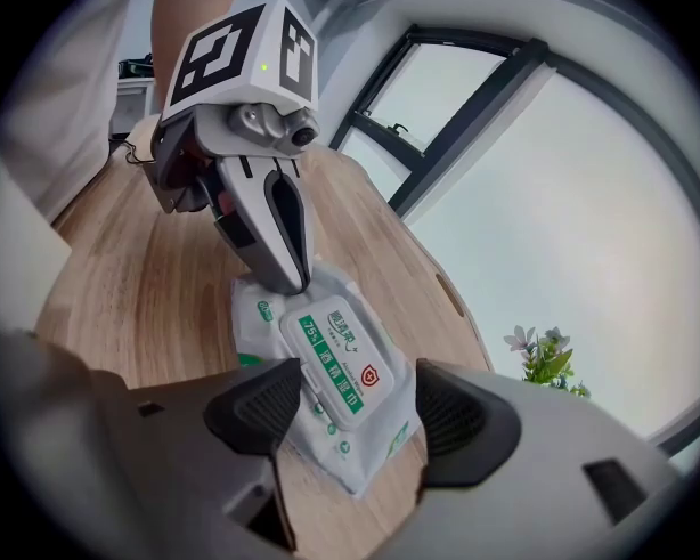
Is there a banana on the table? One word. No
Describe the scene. A white and green pack of alcohol wipes lies on a wood-grain table between the jaws of the near gripper, while a second gripper with black-and-white square markers reaches toward it from the far side. Dark-framed windows stand to the right, with a plant with pale flowers near them. Part of a person's arm is visible at the top left.
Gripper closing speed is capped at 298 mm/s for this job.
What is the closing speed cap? 298 mm/s
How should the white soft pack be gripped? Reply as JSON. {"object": "white soft pack", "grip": "close the jaws gently on opposite sides", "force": "low to moderate", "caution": "avoid squeezing hard or popping the lid open"}
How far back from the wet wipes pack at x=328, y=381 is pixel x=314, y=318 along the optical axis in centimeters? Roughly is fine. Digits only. 2
